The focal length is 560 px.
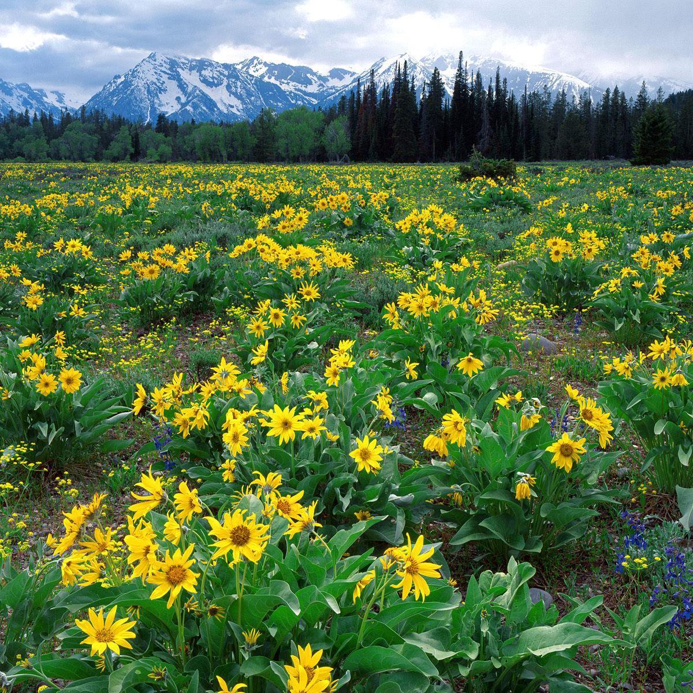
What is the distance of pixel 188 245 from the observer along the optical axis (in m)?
10.4

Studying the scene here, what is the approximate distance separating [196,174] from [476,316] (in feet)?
80.2

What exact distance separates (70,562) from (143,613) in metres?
0.31

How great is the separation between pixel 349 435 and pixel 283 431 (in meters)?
0.62

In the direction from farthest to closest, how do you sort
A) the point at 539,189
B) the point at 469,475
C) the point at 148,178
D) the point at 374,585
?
1. the point at 148,178
2. the point at 539,189
3. the point at 469,475
4. the point at 374,585

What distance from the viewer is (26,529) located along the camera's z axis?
3377 millimetres

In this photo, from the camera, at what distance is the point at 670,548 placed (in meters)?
2.67

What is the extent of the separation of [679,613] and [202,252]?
8.51 metres

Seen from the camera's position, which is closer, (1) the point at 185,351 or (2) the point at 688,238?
(1) the point at 185,351

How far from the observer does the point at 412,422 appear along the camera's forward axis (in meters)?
4.59

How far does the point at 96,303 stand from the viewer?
7.67 meters

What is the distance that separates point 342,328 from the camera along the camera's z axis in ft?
19.5

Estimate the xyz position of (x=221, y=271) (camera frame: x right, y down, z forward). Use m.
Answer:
(-1.70, -1.03, 7.63)

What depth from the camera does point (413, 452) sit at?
409cm

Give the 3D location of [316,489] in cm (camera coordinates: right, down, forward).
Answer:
(-17, 80, 313)

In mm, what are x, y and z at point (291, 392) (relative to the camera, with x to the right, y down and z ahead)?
(-362, 301, 3674)

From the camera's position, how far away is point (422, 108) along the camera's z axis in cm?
7519

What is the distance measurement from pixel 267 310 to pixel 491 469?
3134 mm

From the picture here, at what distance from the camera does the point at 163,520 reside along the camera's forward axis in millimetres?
2291

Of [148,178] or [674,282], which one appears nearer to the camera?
[674,282]

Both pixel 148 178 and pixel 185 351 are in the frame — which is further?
pixel 148 178

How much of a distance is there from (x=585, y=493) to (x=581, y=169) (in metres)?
30.5

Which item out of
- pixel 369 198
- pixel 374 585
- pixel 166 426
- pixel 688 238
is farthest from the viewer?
pixel 369 198
